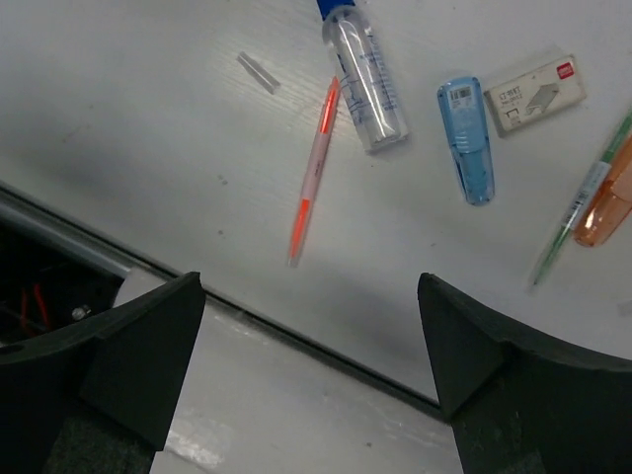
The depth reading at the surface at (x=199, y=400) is 31.8 centimeters.
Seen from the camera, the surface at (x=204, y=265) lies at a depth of 30.6 centimeters.
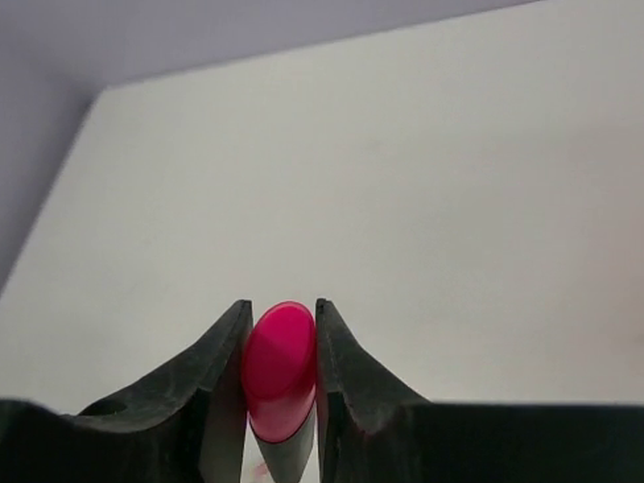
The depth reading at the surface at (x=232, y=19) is 62.6 centimeters.
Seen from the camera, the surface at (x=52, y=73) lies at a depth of 84.3 centimeters.
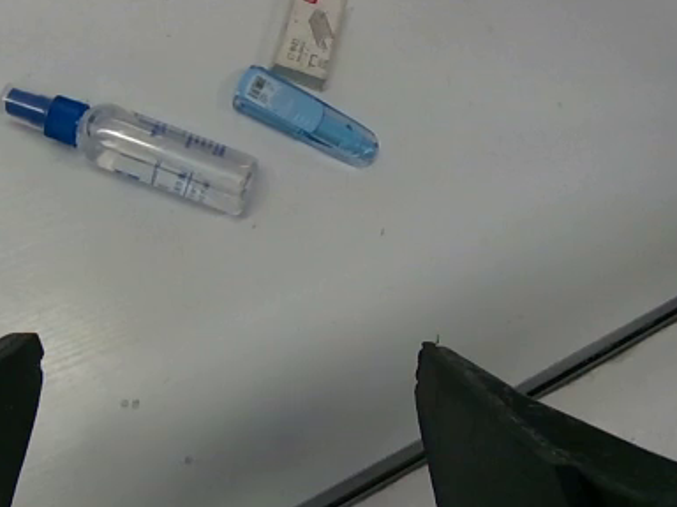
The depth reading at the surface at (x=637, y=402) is 41.3 centimeters.
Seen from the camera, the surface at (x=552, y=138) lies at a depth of 43.7 centimeters.
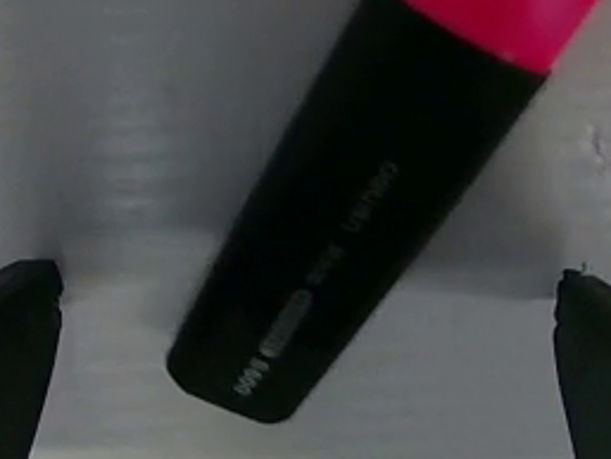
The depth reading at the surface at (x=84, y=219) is 14.6 centimeters.
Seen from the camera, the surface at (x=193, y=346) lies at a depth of 14.7 centimeters.
